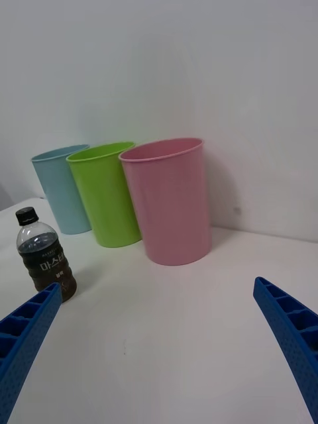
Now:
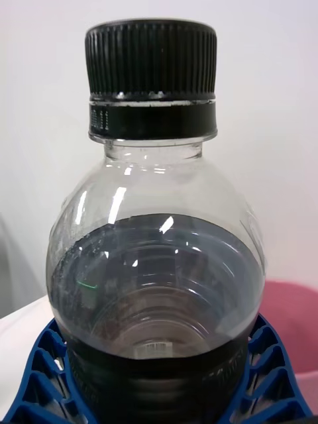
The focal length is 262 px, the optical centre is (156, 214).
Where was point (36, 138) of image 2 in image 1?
out of view
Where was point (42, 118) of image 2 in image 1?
out of view
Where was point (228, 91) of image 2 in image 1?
out of view
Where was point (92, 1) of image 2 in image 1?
out of view
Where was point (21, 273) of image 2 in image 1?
out of view
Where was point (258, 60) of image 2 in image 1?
out of view
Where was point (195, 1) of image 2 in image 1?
out of view
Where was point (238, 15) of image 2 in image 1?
out of view
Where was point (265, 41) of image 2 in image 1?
out of view
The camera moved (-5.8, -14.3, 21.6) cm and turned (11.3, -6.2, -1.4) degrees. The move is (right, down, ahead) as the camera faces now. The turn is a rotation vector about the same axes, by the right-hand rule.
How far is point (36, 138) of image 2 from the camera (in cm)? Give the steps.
In image 1: out of view, so can't triangulate
Estimated depth ~ 75.2 cm
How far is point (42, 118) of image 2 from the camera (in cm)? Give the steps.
In image 1: out of view, so can't triangulate
Estimated depth ~ 70.1 cm
